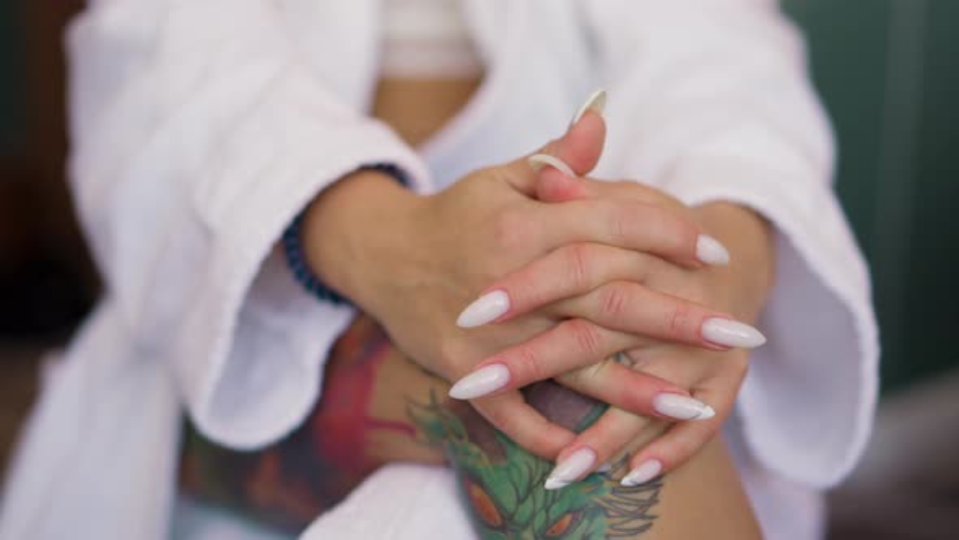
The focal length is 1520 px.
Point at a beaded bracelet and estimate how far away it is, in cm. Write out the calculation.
Location: (298, 251)
Endpoints: (296, 280), (387, 163)
Size in pixels = sqrt((387 - 296)^2 + (280 - 163)^2) = 148 px
Real size ≈ 6.0 cm
Depth = focal length * real size / size in pixels = 1520 * 6.0 / 148 = 61.6 cm
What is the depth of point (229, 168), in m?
0.61
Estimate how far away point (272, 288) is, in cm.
63.3
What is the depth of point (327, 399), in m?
0.62
